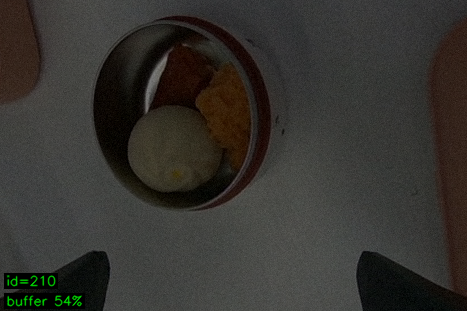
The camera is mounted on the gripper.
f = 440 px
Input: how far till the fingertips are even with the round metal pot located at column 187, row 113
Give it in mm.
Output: around 130 mm
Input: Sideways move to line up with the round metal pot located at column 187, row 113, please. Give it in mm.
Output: 27 mm to the left
